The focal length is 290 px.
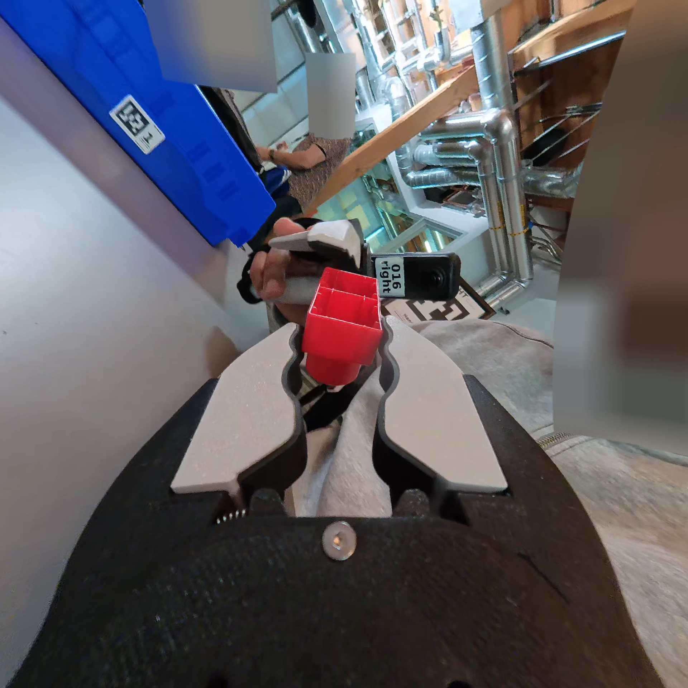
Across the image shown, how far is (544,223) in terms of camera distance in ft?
9.854

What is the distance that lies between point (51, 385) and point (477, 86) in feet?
11.796

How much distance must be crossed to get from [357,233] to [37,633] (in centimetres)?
23.1

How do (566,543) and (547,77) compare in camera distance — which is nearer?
(566,543)

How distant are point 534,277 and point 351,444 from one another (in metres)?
3.525

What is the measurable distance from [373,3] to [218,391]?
5.393 m

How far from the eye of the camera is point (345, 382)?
0.460 feet

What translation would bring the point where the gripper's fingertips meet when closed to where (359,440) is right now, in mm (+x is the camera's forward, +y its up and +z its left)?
(186, -119, -20)

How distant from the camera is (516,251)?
279.1cm

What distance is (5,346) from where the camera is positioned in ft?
0.335

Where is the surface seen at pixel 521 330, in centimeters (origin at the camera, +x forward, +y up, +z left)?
(35.9, 1.7, -22.0)

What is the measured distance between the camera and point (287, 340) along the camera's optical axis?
0.361 feet

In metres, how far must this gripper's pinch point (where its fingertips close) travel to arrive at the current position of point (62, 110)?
0.320

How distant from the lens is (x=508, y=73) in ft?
7.143

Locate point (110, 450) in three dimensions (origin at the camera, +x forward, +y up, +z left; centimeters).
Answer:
(11.3, -4.2, 9.1)

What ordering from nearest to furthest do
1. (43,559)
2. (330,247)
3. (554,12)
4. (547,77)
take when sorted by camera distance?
1. (43,559)
2. (330,247)
3. (554,12)
4. (547,77)

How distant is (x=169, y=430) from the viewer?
75 millimetres

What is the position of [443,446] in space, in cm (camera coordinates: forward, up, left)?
(7.1, -2.5, -2.4)

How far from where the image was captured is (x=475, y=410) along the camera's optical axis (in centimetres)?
8.0

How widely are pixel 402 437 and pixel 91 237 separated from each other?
0.221 m

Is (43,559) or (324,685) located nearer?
(324,685)

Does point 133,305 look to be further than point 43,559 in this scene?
Yes

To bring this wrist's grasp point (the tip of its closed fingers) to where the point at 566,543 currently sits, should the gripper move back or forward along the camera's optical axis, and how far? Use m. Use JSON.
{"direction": "back", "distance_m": 0.091}

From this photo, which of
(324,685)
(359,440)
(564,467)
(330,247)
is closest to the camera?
(324,685)

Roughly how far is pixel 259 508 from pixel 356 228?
204 millimetres

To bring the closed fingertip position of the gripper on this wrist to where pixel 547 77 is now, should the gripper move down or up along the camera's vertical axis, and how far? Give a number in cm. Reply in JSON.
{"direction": "up", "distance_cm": 237.0}

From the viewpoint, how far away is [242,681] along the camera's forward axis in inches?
1.44
